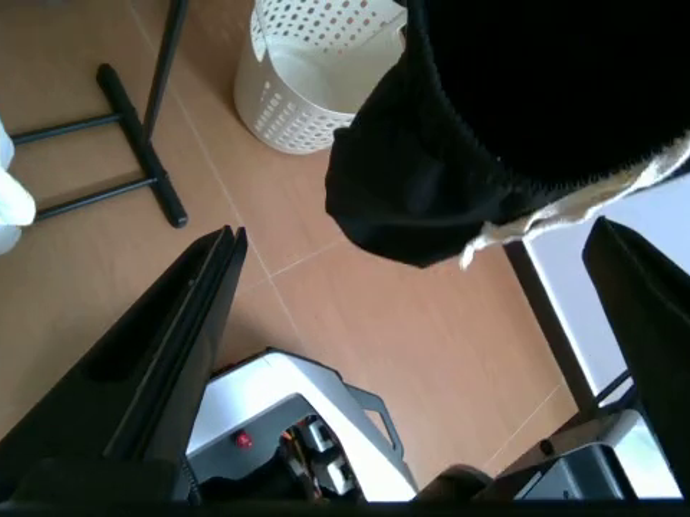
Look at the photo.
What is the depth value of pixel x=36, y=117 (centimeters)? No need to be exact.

approximately 108 centimeters

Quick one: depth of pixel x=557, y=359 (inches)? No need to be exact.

approximately 66 inches

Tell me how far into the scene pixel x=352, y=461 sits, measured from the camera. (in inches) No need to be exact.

approximately 36 inches

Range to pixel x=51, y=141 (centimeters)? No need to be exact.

approximately 108 centimeters

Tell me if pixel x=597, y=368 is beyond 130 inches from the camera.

nope

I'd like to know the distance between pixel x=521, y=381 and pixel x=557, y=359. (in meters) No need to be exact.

approximately 0.21 meters

